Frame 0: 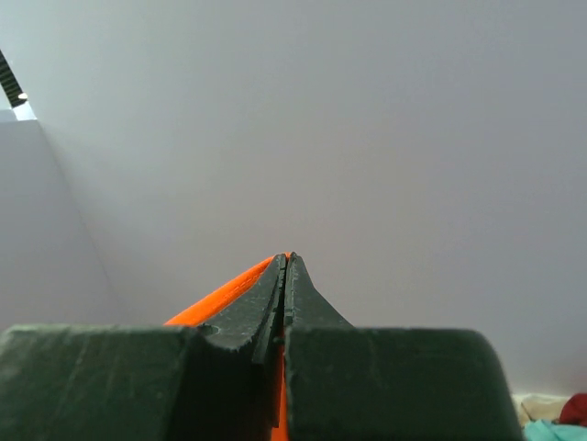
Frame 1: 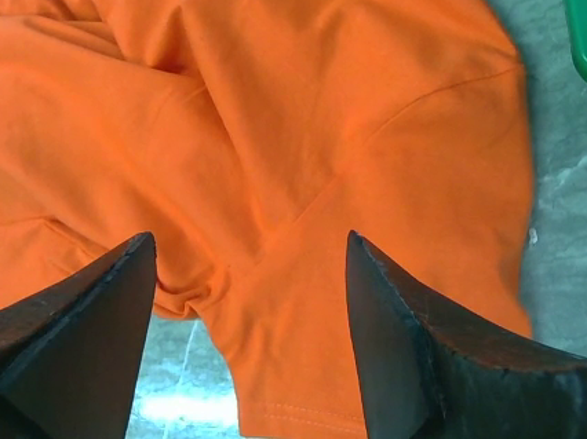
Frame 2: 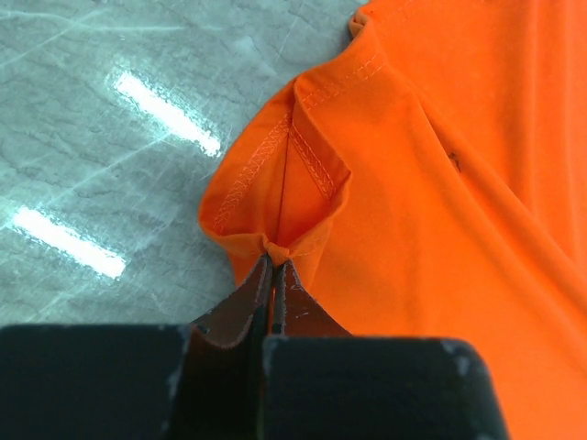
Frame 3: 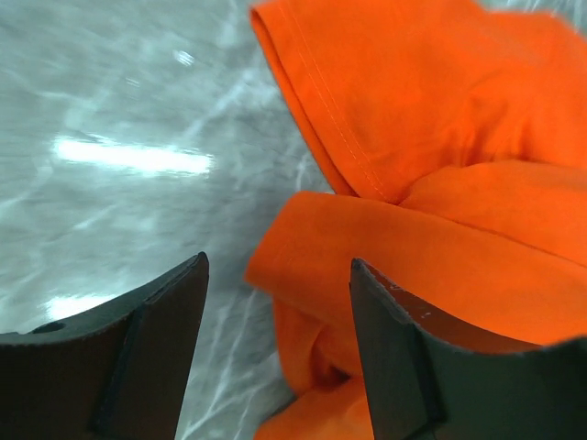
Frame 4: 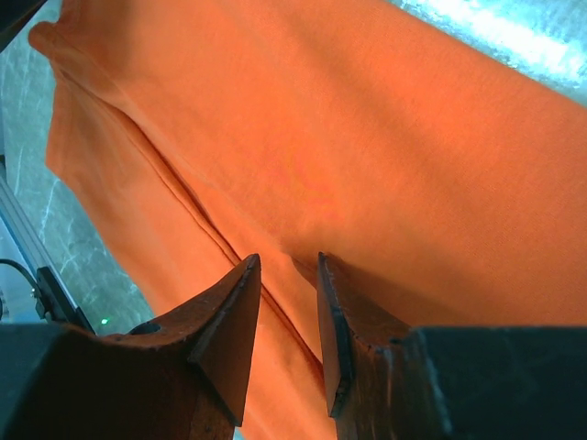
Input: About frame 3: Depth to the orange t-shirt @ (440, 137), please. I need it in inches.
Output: 8.4 inches.
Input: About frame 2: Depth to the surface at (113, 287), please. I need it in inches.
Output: 6.4 inches.
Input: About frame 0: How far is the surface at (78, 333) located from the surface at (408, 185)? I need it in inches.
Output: 25.7 inches.
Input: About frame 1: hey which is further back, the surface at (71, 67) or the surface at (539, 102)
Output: The surface at (71, 67).
